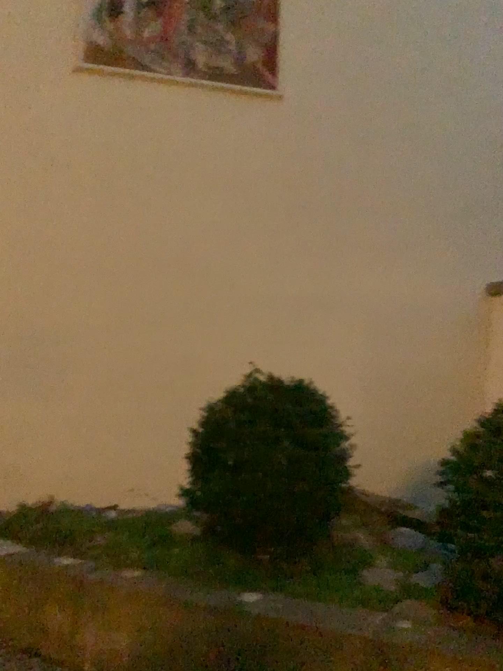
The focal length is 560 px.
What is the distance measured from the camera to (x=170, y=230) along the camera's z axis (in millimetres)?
4824

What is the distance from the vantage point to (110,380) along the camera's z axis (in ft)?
15.2

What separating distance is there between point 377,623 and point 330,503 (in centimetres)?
69

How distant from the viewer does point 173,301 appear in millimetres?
4801

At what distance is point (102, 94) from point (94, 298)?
1.74 m

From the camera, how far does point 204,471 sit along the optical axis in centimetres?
312

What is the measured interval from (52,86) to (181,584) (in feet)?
13.1

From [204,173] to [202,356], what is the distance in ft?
5.28

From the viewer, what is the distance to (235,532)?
3035 millimetres

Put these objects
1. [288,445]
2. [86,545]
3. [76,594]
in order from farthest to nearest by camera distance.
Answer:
[86,545] > [76,594] > [288,445]

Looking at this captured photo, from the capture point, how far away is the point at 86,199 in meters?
4.67

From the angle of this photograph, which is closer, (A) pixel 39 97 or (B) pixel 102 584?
(B) pixel 102 584

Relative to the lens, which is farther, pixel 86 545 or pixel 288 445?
pixel 86 545

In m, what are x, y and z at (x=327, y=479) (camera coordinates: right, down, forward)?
(0.40, 0.79, 2.92)

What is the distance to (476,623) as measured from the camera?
7.52ft

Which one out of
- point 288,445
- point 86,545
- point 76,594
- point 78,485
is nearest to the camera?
point 288,445

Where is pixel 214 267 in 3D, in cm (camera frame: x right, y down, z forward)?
(-31, -53, 490)

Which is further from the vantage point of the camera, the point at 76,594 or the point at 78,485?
the point at 78,485

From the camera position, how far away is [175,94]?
4.89 m

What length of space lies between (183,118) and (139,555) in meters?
3.58

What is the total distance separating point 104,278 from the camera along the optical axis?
468 cm

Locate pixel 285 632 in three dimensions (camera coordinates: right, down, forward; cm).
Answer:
(15, 131, 243)

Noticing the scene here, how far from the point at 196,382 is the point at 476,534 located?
2.83 m
